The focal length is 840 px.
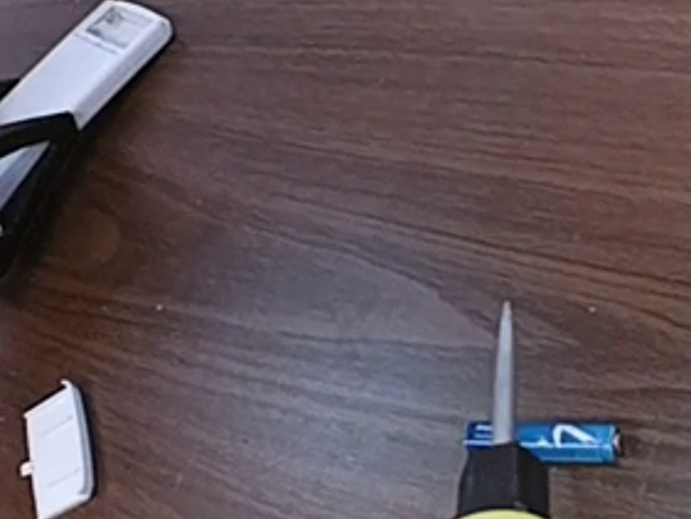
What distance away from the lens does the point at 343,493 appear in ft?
0.82

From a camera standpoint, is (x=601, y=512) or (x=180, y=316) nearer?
(x=601, y=512)

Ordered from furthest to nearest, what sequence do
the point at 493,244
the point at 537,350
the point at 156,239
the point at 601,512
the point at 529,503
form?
the point at 156,239 > the point at 493,244 > the point at 537,350 > the point at 601,512 > the point at 529,503

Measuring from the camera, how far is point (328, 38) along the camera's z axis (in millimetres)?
345

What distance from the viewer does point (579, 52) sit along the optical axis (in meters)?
0.28

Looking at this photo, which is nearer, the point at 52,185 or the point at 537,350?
the point at 537,350

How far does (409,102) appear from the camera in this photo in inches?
12.01

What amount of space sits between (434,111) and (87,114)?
0.18 m

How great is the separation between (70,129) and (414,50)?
0.17 metres

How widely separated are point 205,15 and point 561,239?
0.23m

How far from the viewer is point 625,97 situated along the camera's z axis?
259 millimetres

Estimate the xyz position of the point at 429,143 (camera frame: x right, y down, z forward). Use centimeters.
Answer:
(3.0, -4.1, 29.3)

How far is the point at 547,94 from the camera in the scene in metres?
0.28

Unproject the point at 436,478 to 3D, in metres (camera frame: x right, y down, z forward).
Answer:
(0.025, 0.064, 0.238)

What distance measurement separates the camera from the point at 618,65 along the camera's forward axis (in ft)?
0.87

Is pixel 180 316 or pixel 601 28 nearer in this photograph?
pixel 601 28

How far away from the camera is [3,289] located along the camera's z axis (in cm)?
38.3

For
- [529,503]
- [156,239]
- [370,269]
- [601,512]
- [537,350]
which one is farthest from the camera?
[156,239]

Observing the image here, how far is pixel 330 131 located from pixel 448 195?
0.209 feet

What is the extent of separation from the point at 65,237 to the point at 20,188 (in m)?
0.03

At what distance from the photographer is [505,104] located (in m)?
0.28

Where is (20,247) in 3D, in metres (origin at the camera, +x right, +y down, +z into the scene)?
(-0.160, -0.002, 0.392)

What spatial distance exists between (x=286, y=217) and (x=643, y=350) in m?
0.14
